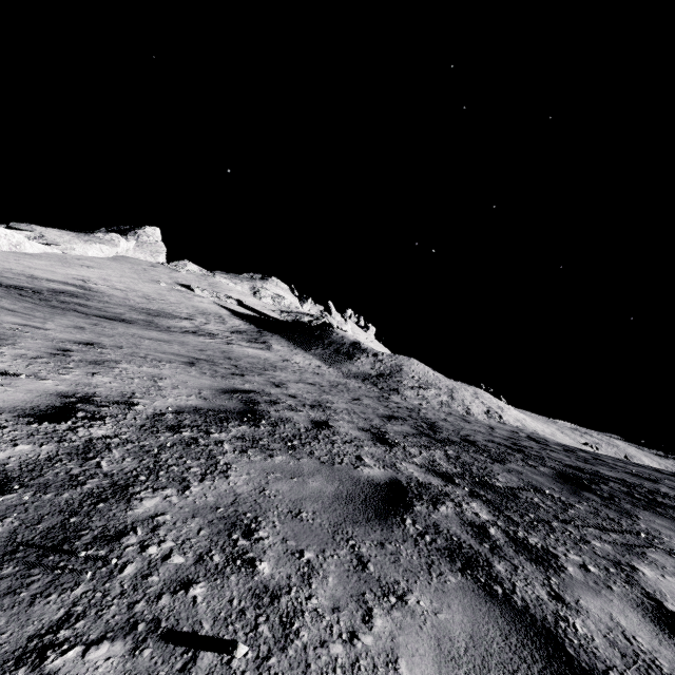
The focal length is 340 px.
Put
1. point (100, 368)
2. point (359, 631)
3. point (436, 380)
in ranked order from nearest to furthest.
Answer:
point (359, 631)
point (100, 368)
point (436, 380)

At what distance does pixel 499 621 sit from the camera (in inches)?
68.0

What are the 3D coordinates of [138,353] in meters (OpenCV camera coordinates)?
(-4.26, 0.35, 7.23)

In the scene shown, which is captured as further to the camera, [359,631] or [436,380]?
[436,380]

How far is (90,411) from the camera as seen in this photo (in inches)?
129

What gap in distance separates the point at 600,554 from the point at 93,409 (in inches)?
188

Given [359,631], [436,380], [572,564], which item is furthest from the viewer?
[436,380]

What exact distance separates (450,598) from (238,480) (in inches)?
64.6

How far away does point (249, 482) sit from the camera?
8.72 ft

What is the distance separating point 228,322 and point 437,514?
2884 centimetres

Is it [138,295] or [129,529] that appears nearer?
[129,529]

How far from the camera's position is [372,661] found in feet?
4.38

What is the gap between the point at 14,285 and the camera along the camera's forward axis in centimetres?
1554

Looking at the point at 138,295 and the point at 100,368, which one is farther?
the point at 138,295

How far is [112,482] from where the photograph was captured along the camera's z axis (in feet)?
7.24

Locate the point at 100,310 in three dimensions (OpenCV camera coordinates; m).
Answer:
(-11.44, -1.30, 16.31)

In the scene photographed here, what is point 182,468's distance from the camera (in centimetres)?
263

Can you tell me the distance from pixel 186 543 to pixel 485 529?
2.36m

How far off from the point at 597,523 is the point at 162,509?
13.8 ft

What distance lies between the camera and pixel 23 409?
2883 millimetres

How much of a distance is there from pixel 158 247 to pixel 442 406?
46670mm

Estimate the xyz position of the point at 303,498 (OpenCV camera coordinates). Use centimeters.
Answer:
(-26, 124, 260)

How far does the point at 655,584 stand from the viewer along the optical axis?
2.48m
